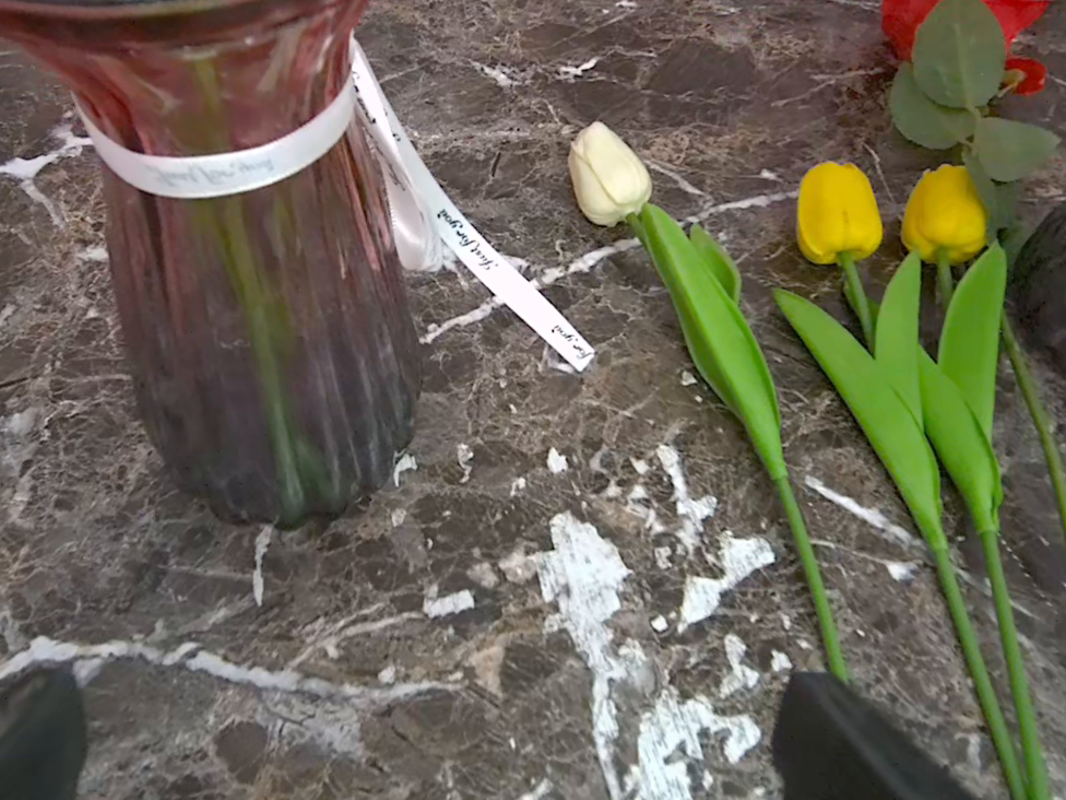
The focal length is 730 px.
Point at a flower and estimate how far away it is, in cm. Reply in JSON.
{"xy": [839, 210], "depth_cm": 33.5}
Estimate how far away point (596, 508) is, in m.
0.287
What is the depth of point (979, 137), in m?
0.378
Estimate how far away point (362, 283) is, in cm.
19.7
